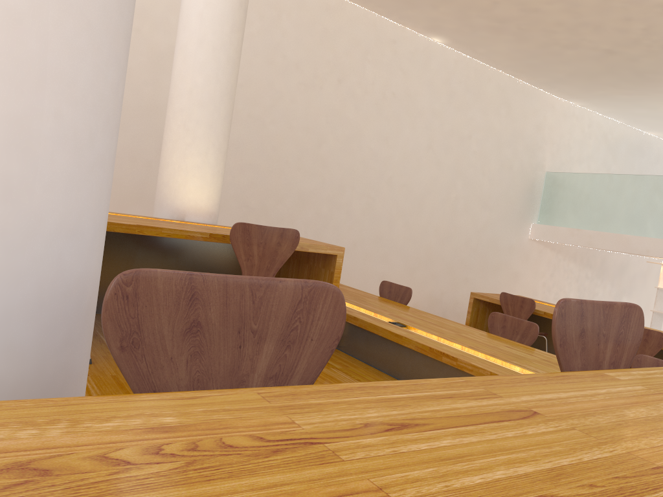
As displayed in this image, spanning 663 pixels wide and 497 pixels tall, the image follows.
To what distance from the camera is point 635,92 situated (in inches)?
293

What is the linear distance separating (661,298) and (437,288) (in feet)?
10.8

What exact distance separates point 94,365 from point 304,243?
1.29 metres

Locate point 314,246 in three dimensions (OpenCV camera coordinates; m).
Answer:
(-0.10, -0.01, 3.30)

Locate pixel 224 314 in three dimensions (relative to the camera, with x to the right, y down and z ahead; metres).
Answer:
(-0.16, 0.10, 0.86)

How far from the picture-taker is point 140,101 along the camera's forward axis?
5096 mm

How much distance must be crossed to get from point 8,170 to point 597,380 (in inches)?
36.8

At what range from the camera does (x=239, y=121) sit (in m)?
5.63

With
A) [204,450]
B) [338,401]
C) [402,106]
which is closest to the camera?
[204,450]

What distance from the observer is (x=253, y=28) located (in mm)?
5578

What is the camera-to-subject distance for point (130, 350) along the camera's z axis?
767 millimetres

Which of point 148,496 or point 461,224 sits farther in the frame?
point 461,224

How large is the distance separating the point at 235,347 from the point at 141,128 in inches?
185

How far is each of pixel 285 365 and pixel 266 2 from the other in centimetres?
540

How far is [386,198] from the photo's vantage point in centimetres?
677

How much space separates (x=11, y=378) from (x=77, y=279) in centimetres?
17

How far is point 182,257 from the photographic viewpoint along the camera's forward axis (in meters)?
3.63

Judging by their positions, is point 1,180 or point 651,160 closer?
point 1,180

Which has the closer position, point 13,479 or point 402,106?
point 13,479

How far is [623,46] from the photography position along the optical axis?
612 cm

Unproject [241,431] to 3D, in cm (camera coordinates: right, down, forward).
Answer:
(-8, 16, 51)

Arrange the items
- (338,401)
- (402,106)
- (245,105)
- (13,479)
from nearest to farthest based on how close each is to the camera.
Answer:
(13,479), (338,401), (245,105), (402,106)

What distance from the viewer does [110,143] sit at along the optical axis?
93 centimetres
